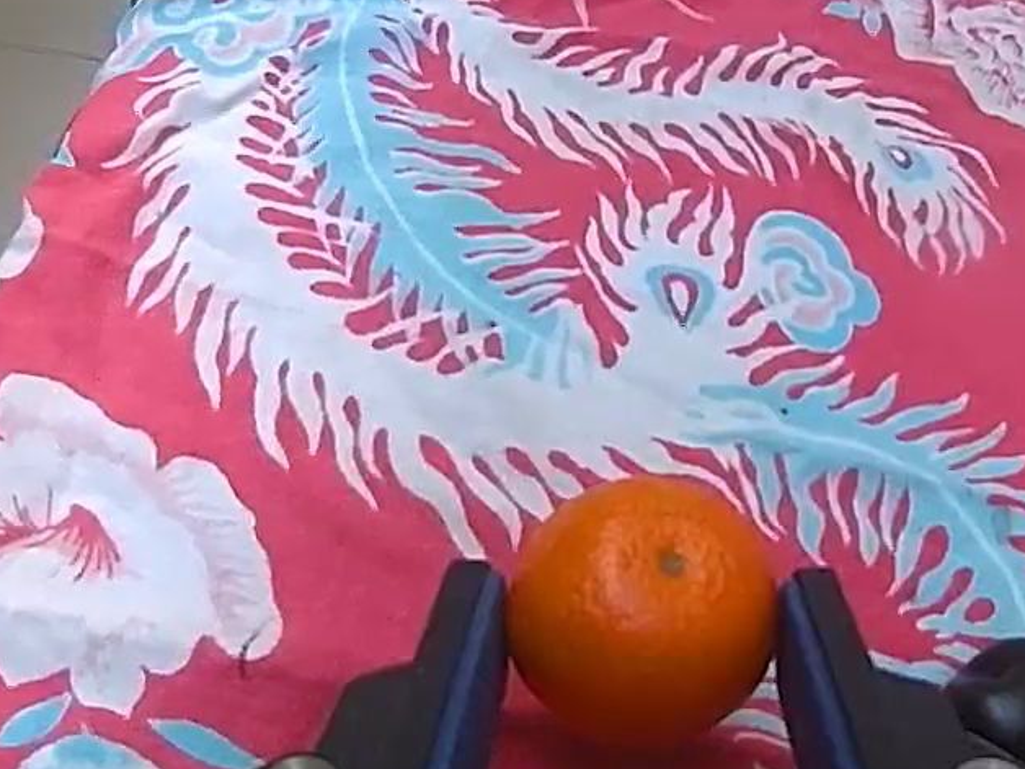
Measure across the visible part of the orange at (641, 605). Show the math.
Actual span: about 3.3 cm
Opposite edges: (641, 477), (641, 745)
Span in the image = 745 - 477 = 268 px
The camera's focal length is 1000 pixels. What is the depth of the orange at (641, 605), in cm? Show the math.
Depth = focal length * actual span / span in the image = 1000 * 3.3 / 268 = 12.3 cm
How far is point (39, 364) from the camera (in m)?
0.16
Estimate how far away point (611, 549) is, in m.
0.12
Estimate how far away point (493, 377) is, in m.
0.18
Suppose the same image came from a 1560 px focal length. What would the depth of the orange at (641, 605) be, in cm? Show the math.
Depth = focal length * actual span / span in the image = 1560 * 3.3 / 268 = 19.2 cm
